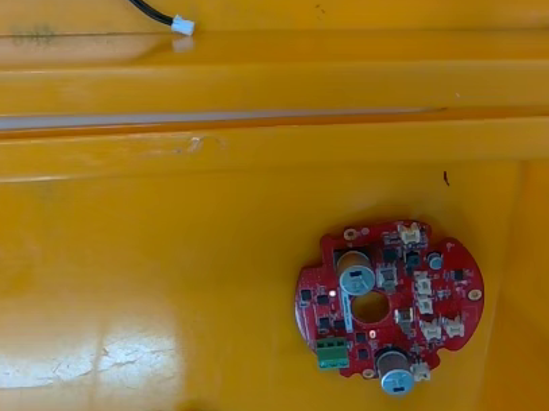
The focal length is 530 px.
Q1. Check whether the width of the red circuit board at 420,298 is under 5 cm.
A1. no

